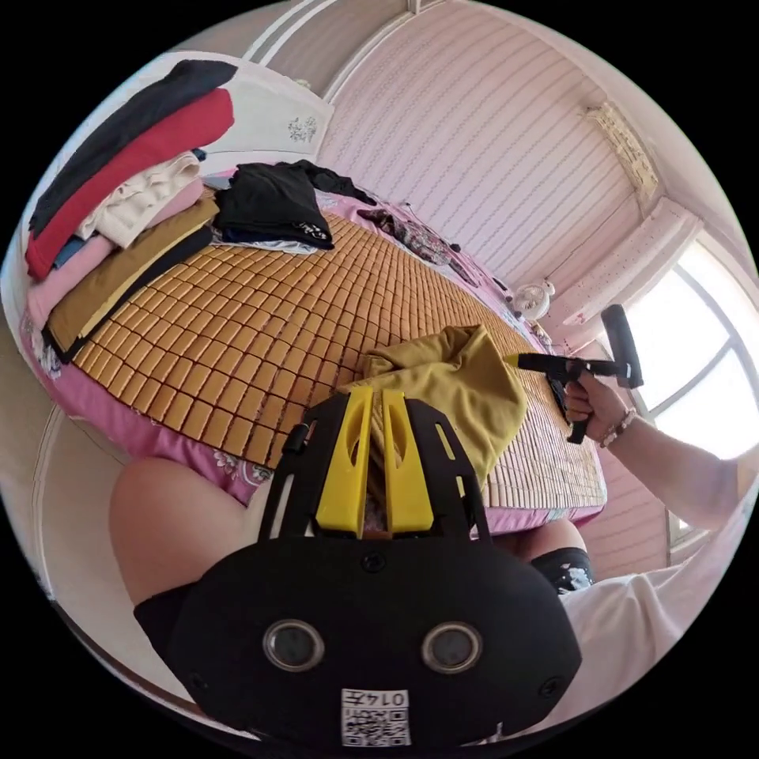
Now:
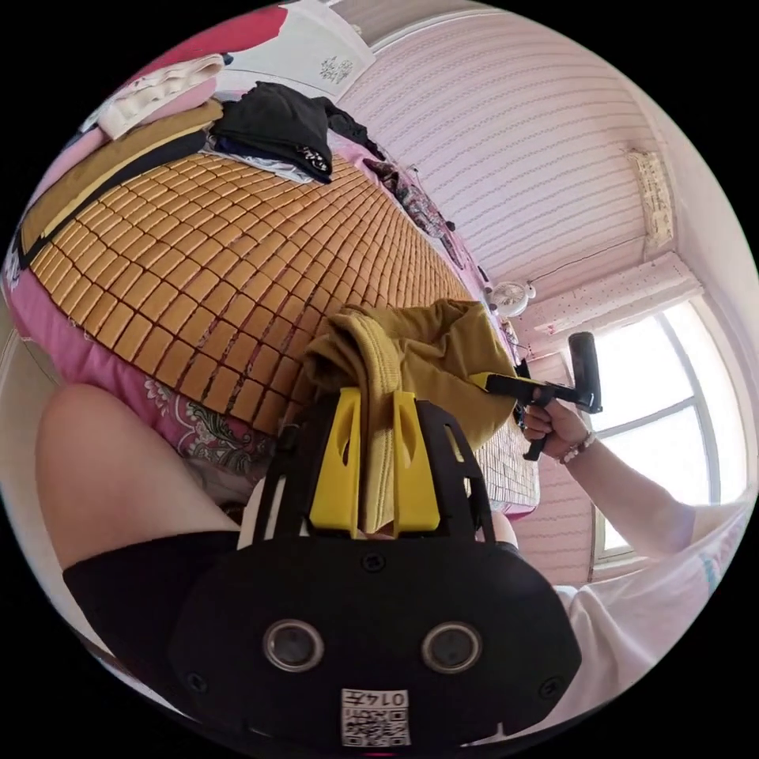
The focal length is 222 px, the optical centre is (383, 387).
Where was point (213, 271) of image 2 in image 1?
[254, 354]
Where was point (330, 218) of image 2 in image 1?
[342, 280]
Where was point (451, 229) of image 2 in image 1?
[456, 251]
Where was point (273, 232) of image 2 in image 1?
[296, 309]
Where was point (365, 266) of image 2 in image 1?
[384, 316]
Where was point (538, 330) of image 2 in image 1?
[568, 324]
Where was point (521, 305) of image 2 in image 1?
[544, 304]
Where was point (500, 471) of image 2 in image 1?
[559, 479]
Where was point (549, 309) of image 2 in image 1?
[573, 299]
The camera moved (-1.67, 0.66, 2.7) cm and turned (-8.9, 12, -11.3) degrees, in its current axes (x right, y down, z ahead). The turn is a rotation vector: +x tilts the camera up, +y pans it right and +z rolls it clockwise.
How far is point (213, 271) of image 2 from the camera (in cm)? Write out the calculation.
Same point in image 1: (254, 354)
Lens distortion: too large to triangulate
Estimated depth ≈ 15.2 cm
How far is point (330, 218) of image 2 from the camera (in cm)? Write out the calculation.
Same point in image 1: (342, 280)
Lens distortion: too large to triangulate
Estimated depth ≈ 29.7 cm
